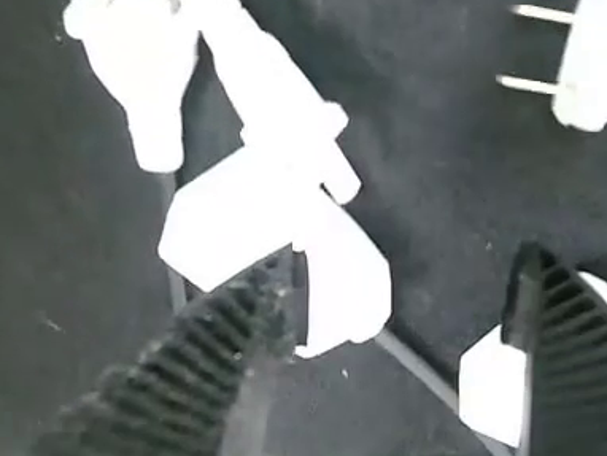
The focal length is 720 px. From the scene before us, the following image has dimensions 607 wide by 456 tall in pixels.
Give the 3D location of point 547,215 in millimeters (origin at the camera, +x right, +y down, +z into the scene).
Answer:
(54, -3, 157)

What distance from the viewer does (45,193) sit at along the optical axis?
17.2 centimetres

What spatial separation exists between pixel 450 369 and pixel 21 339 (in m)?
0.12

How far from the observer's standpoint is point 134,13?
13.5cm

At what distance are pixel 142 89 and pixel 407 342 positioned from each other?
95 millimetres

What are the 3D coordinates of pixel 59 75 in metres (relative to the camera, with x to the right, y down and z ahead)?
(-0.049, -0.031, 0.150)

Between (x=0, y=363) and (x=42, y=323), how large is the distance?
0.02 m

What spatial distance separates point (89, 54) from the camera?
0.464ft

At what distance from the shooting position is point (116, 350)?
0.682 ft

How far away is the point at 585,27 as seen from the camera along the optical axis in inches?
4.77

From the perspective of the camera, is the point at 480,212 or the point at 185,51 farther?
the point at 480,212

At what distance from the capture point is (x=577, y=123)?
0.418 ft

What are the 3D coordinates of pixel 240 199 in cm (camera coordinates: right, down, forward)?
(-1.3, -0.6, 14.9)

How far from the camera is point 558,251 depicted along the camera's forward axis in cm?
16.4

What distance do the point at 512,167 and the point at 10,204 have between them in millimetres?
116

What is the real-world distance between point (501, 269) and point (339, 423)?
0.08m

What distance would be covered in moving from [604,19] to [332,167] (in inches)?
2.28

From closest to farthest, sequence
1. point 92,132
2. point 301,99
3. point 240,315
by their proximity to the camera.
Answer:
point 240,315 → point 301,99 → point 92,132

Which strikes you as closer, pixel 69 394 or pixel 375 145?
pixel 375 145

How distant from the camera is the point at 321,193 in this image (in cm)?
15.2

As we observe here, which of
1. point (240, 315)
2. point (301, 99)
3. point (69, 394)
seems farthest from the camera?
point (69, 394)

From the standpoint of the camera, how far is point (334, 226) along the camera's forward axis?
0.16m

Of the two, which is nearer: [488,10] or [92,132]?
[488,10]
